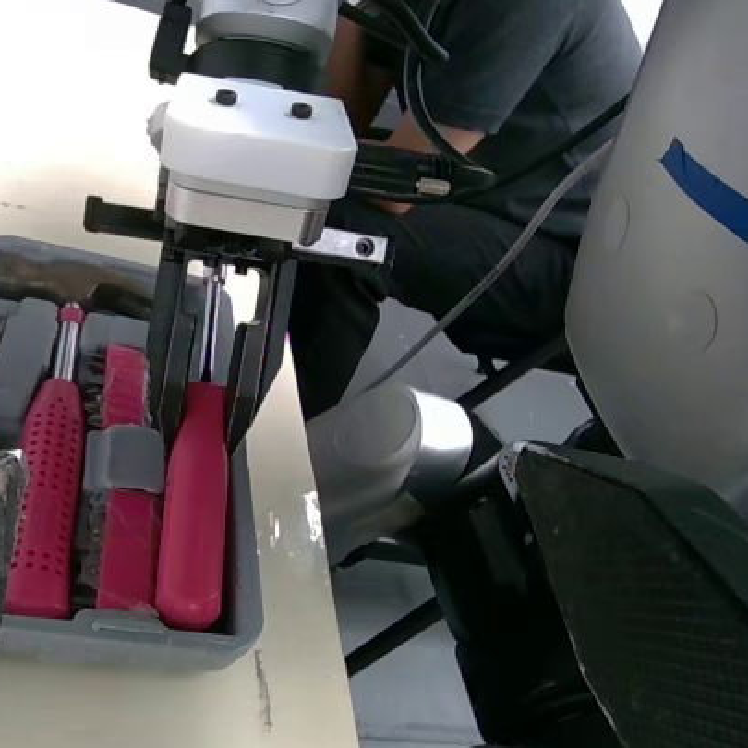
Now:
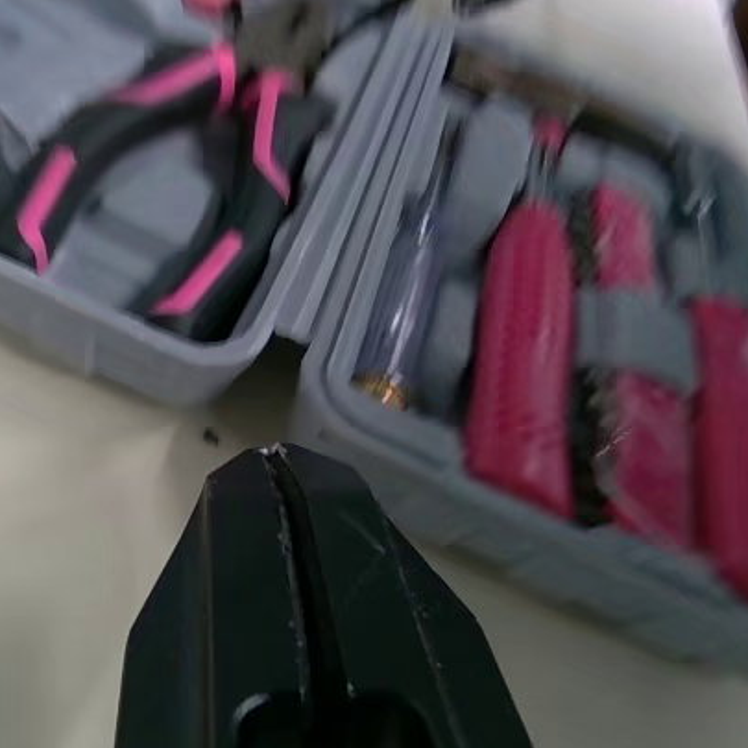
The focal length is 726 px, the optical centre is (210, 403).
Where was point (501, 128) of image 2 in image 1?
[35, 320]
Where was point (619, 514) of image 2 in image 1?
[99, 597]
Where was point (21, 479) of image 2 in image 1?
out of view
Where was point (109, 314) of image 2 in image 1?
out of view
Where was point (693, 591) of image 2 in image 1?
[137, 634]
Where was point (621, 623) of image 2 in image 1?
[112, 665]
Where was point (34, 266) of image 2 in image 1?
out of view
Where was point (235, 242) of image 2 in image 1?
out of view
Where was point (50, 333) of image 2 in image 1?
out of view
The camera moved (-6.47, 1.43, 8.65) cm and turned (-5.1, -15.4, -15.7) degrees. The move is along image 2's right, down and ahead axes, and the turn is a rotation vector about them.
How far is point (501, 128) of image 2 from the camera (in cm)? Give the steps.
Match in image 1: (35, 320)
Lens distortion: small
Without the rotation = (35, 320) rotated by (5.1, 15.4, 15.7) degrees = (267, 239)
Shift in x = 267 - 501 = -234 px
Pixels from centre = 267 - 210 = 57 px
Depth = (focal length · move right - pixels from centre · move ahead) / shift = (726 · (-6.47) - 57 · 8.65) / (-234) = (-4697.22 - 493.05) / (-234) = -5190.27 / (-234) = 22.2 cm
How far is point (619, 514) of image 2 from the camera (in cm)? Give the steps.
Match in image 1: (99, 597)
Lens distortion: small
Without the rotation = (99, 597) rotated by (5.1, 15.4, 15.7) degrees = (255, 518)
Shift in x = 255 - 619 = -364 px
Pixels from centre = 255 - 210 = 45 px
Depth = (focal length · move right - pixels from centre · move ahead) / shift = (726 · (-6.47) - 45 · 8.65) / (-364) = (-4697.22 - 389.25) / (-364) = -5086.47 / (-364) = 14.0 cm
